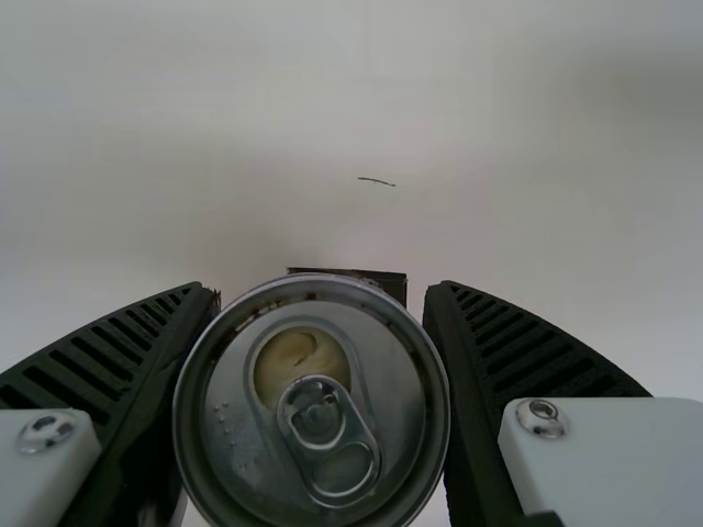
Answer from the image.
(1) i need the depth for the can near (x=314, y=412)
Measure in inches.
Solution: 3.5 inches
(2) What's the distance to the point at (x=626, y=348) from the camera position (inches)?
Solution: 10.1 inches
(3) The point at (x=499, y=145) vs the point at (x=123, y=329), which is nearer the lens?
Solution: the point at (x=123, y=329)
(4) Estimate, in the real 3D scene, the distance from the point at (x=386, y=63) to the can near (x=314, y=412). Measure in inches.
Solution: 9.7 inches
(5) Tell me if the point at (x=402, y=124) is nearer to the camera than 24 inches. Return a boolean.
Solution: true
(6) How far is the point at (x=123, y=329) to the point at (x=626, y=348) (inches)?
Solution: 10.8 inches
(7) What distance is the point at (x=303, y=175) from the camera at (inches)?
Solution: 10.2 inches
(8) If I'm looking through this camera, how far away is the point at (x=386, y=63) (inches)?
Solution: 10.9 inches
